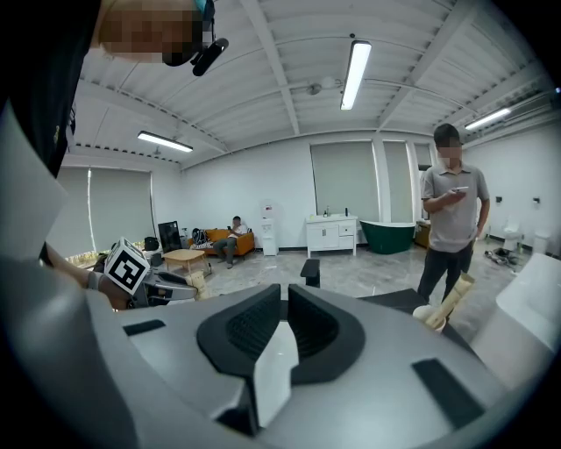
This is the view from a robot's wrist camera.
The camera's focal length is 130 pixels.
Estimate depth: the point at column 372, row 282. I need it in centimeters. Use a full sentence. The camera is separated from the point at column 372, row 282 by 152.1 centimeters.
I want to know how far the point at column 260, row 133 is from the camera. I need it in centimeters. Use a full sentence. The range from the camera to the point at column 260, row 133 is 284.5 centimeters.
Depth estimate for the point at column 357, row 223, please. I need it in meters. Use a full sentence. In camera coordinates, the point at column 357, row 223 has a depth of 2.855 meters.
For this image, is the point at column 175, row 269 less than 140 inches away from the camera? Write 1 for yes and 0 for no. 1
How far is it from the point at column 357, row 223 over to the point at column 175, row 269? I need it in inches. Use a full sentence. The segment joining the point at column 357, row 223 and the point at column 175, row 269 has a length of 167.8 inches.
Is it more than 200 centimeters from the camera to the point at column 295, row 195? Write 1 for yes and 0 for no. 1
